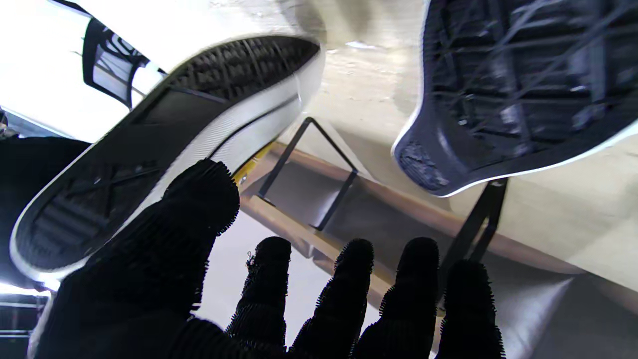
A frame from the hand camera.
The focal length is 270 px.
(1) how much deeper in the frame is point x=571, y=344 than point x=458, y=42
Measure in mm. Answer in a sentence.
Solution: Subtracting the depth of point x=458, y=42 from that of point x=571, y=344 gives 246 mm.
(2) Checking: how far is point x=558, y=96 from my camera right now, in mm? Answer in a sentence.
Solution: Point x=558, y=96 has a depth from the camera of 89 mm.
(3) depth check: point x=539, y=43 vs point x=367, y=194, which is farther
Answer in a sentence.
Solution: Seen from the camera, of point x=539, y=43 and point x=367, y=194 the further one is point x=367, y=194.
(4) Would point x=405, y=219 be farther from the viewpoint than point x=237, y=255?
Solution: nope
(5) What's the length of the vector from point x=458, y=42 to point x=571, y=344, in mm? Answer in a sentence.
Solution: The Euclidean distance from point x=458, y=42 to point x=571, y=344 measures 457 mm.
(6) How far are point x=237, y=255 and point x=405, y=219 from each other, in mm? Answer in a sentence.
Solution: The straight-line distance between point x=237, y=255 and point x=405, y=219 is 400 mm.
